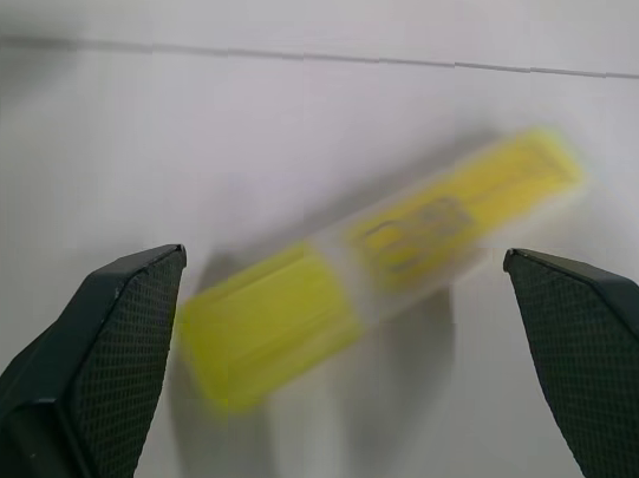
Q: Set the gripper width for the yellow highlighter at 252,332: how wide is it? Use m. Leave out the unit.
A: 0.025
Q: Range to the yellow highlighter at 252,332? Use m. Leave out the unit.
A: 0.097
